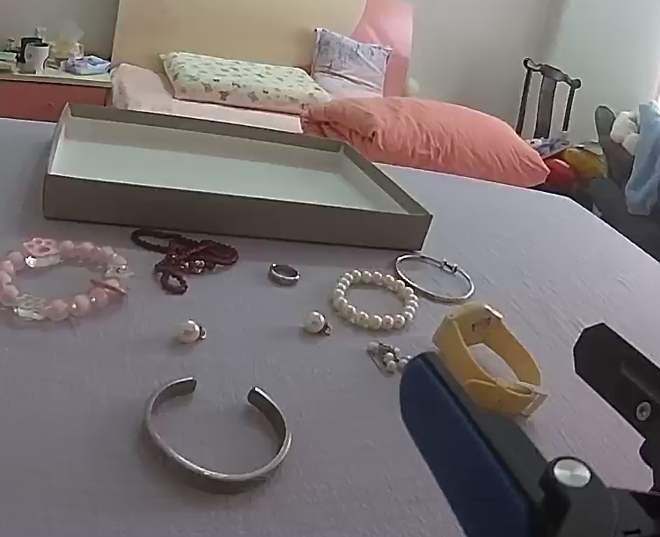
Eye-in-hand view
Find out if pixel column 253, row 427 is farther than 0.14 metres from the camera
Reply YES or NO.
YES
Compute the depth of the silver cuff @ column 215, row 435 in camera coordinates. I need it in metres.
0.239 metres
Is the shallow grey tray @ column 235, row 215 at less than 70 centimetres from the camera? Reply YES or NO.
YES
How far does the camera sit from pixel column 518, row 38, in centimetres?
305.6 centimetres
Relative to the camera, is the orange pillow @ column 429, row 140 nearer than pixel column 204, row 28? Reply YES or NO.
YES
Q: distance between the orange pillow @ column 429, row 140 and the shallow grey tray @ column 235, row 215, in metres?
1.220 metres
